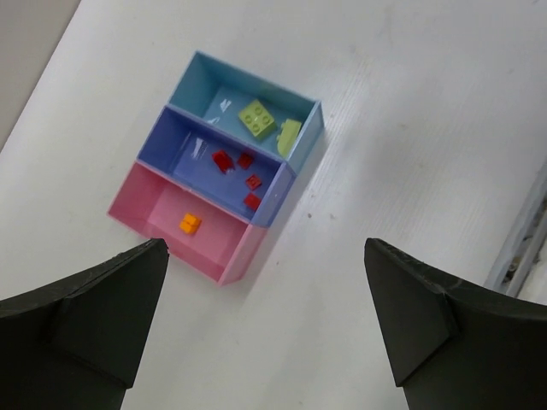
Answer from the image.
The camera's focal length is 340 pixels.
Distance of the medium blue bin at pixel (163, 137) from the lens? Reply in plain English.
The medium blue bin at pixel (163, 137) has a depth from the camera of 0.413 meters.

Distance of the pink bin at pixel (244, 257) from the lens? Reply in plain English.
The pink bin at pixel (244, 257) has a depth from the camera of 0.379 meters.

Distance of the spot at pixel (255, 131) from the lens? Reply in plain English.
The spot at pixel (255, 131) has a depth from the camera of 0.416 meters.

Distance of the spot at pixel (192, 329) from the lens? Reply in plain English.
The spot at pixel (192, 329) has a depth from the camera of 0.426 meters.

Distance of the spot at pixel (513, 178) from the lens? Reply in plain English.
The spot at pixel (513, 178) has a depth from the camera of 0.370 meters.

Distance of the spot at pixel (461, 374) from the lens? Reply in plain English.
The spot at pixel (461, 374) has a depth from the camera of 0.073 meters.

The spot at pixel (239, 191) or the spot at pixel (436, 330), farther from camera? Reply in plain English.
Comparing the spot at pixel (239, 191) with the spot at pixel (436, 330), the object at greater depth is the spot at pixel (239, 191).

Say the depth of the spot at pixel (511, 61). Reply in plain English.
The picture puts the spot at pixel (511, 61) at a depth of 0.386 meters.

